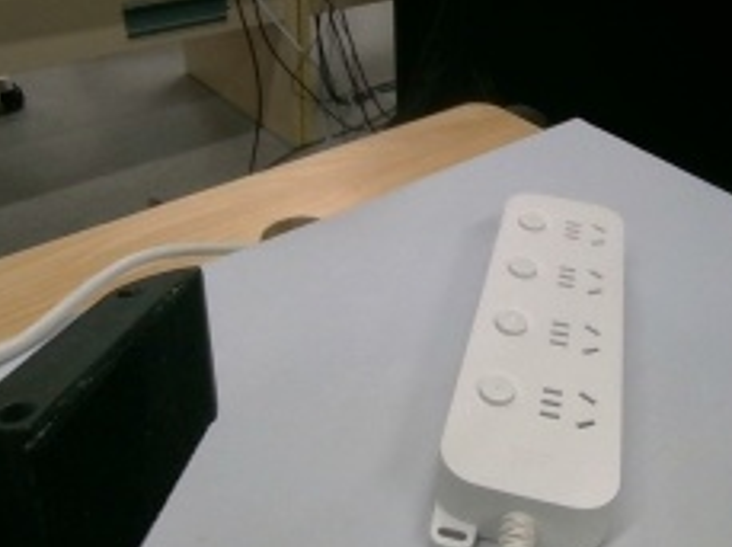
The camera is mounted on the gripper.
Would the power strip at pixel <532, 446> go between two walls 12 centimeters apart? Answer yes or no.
Yes
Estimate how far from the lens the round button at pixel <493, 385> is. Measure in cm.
The camera is 27.9 centimeters from the round button at pixel <493, 385>.
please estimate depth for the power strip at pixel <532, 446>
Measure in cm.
About 25.9 centimeters from the camera.
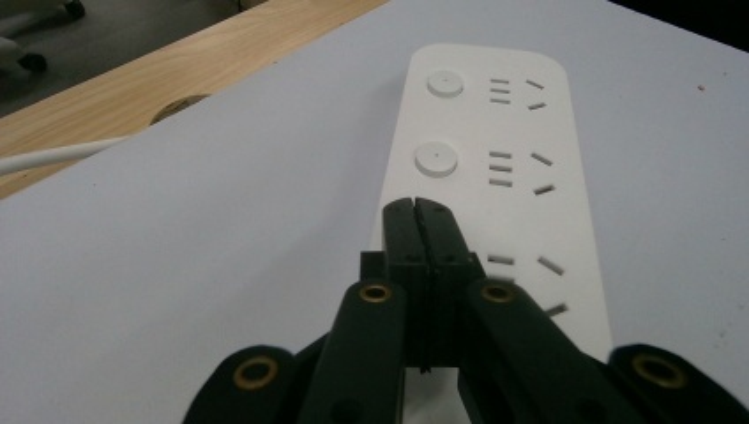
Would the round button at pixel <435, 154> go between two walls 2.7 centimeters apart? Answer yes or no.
Yes
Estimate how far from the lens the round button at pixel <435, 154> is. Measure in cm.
The camera is 13.2 centimeters from the round button at pixel <435, 154>.
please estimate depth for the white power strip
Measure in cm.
About 13.4 centimeters from the camera.
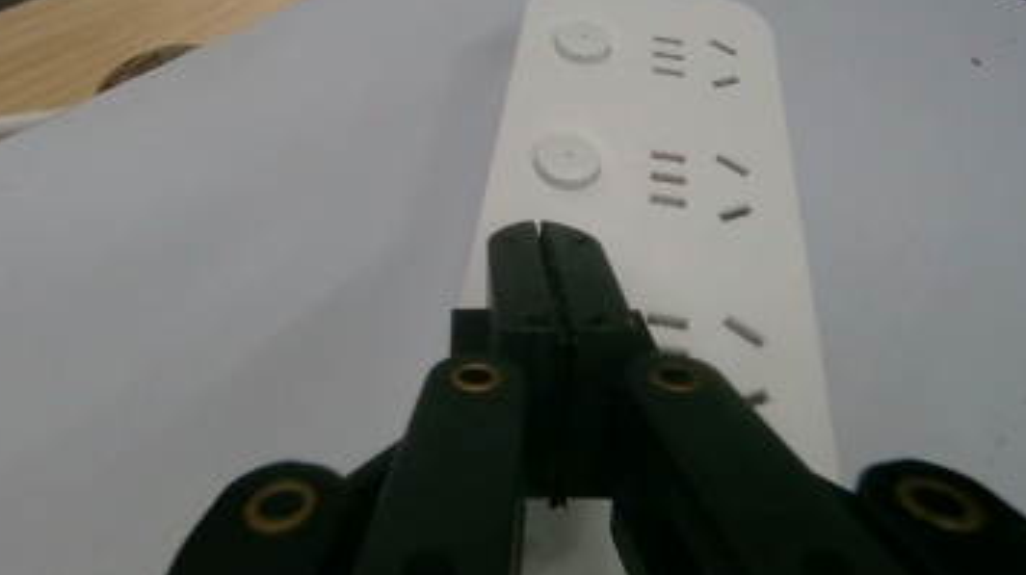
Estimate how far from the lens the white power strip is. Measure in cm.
The camera is 14.1 centimeters from the white power strip.
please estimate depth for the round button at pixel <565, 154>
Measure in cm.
About 13.6 centimeters from the camera.
